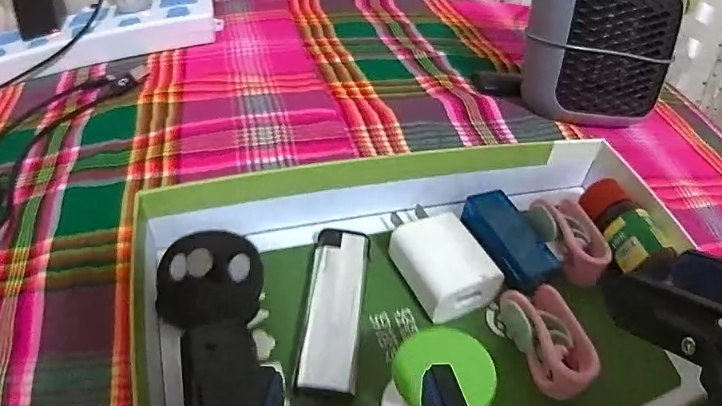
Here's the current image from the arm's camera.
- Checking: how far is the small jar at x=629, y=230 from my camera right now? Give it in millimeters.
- 201 mm
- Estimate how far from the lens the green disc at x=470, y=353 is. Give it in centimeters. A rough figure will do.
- 15 cm
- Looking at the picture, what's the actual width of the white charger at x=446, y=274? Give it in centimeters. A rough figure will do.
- 3 cm
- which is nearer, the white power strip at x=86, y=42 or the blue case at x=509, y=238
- The blue case
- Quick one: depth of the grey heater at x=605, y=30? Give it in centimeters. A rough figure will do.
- 26 cm
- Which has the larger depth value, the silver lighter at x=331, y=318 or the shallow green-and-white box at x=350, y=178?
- The shallow green-and-white box
